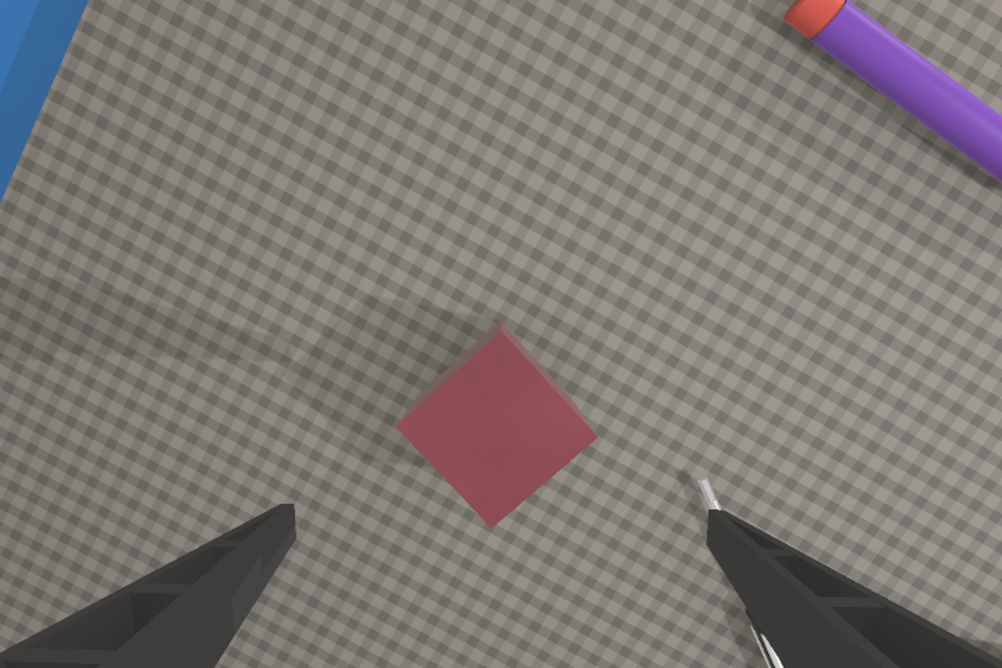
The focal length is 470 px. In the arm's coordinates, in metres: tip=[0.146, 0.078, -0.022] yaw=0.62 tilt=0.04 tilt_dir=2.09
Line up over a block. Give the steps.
Block: pixel (496, 425)
Where the gripper would land: (497, 433)
Error right in the picture ≈ 0.000 m
Error up in the picture ≈ 0.003 m
Picture right, in the arm's axes = (cos(yaw), sin(yaw)) = (cos(0.62), sin(0.62)) = (0.814, 0.581)
Picture up, in the arm's axes = (-sin(yaw), cos(yaw)) = (-0.581, 0.814)
Move = error right · picture right + error up · picture up = 0.000 · (0.814, 0.581) + 0.003 · (-0.581, 0.814) = (-0.002, 0.002) m
Target = tip + move = (0.146, 0.078) + (-0.002, 0.002) = (0.144, 0.080) m
Distance to move = √((-0.002)² + 0.002²) = 0.003 m
Lined up before the move (within 0.02 m)? 0.003 < 0.02, so yes
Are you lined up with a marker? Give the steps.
Marker: pixel (930, 96)
Where the gripper would land: (497, 433)
Error right in the picture ≈ 0.158 m
Error up in the picture ≈ 0.117 m
Picture right, in the arm's axes = (cos(yaw), sin(yaw)) = (cos(0.62), sin(0.62)) = (0.814, 0.581)
Picture up, in the arm's axes = (-sin(yaw), cos(yaw)) = (-0.581, 0.814)
Move = error right · picture right + error up · picture up = 0.158 · (0.814, 0.581) + 0.117 · (-0.581, 0.814) = (0.061, 0.187) m
Target = tip + move = (0.146, 0.078) + (0.061, 0.187) = (0.207, 0.265) m
Distance to move = √(0.061² + 0.187²) = 0.197 m
Lined up (within 0.02 m)? 0.197 ≥ 0.02, so no
